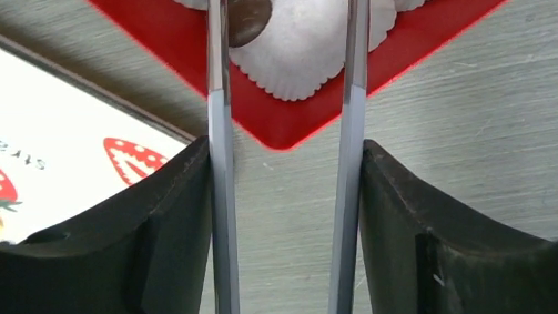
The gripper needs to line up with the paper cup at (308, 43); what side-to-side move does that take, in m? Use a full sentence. Taken left-right from the claw, the paper cup at (308, 43) is located 0.012 meters to the right.
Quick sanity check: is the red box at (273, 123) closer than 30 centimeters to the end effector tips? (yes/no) Yes.
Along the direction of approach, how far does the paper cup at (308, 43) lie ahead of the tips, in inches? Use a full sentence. The approach depth from the fingertips to the paper cup at (308, 43) is about 4.3 inches.
